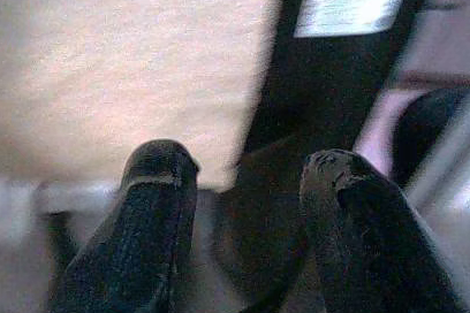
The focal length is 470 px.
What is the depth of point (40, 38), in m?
0.309
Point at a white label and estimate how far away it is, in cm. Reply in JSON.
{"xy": [349, 6], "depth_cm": 31.0}
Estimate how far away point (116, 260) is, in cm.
6.2
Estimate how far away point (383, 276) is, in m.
0.062
